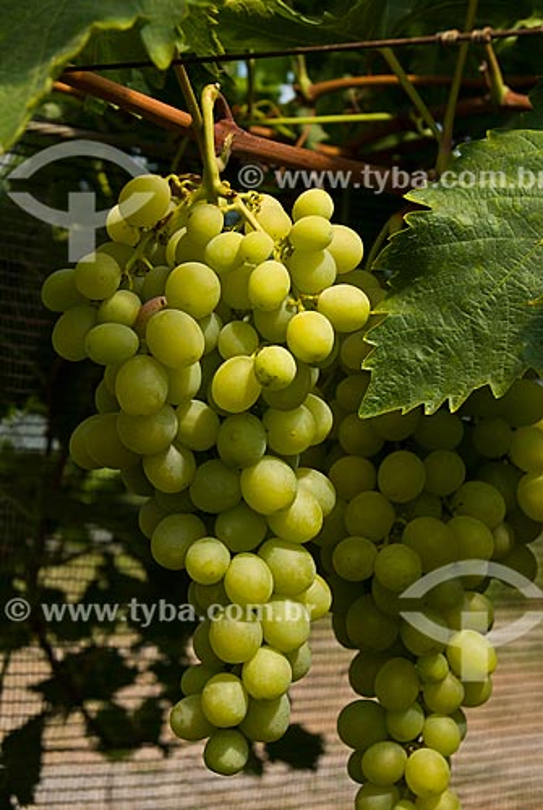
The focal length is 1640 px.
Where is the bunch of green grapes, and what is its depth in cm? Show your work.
Position in the image: (218, 423)
Edge pixels: (193, 185), (242, 763)
Size in the image = √((242 - 193)² + (763 - 185)²) = 580 px
Real size ≈ 22.7 cm
Distance from the camera = focal length · real size / size in the image = 1640 · 22.7 / 580 = 64.2 cm
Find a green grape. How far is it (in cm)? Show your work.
Position in the image: (141, 386)
Edge pixels: (138, 415), (145, 355)
Size in the image = √((145 - 138)² + (415 - 355)²) = 60 px
Real size ≈ 2.3 cm
Distance from the camera = focal length · real size / size in the image = 1640 · 2.3 / 60 = 62.9 cm
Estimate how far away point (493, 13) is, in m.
0.907
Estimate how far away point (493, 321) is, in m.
0.656
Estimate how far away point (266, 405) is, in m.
0.656
